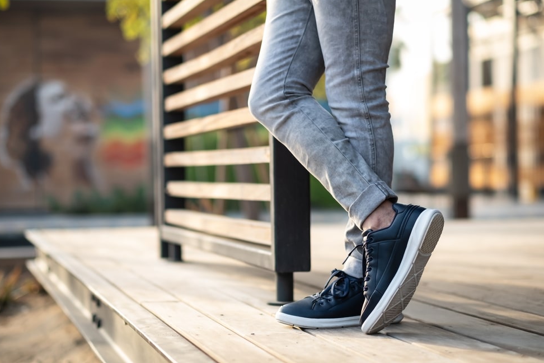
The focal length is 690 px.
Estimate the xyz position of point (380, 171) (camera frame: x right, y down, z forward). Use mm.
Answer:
(275, -26, 1751)

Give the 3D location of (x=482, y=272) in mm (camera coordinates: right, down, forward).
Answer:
(883, 381, 2887)

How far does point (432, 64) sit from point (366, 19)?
9843 mm

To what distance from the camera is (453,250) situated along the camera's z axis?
12.6 ft

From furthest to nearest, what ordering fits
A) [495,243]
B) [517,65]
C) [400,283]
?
1. [517,65]
2. [495,243]
3. [400,283]

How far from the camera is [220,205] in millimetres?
5449

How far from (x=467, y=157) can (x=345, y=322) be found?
599cm

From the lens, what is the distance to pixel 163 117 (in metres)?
3.53

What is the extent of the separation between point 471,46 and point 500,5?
95 cm

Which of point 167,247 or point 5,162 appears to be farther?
point 5,162

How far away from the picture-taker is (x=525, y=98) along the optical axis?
1215 cm

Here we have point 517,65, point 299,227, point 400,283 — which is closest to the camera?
point 400,283

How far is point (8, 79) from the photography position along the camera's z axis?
504 inches

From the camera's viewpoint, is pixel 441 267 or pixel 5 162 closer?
pixel 441 267

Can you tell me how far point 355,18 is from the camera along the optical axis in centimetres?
172

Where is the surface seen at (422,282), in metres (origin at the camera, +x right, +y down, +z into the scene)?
(0.58, 0.39, 2.64)

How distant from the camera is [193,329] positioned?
1772 mm

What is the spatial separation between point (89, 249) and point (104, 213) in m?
8.04

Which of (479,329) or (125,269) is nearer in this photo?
(479,329)

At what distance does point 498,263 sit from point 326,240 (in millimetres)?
1588

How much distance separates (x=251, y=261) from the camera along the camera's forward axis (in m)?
2.38

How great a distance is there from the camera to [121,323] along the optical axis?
2.10 m

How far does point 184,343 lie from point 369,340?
0.44 meters
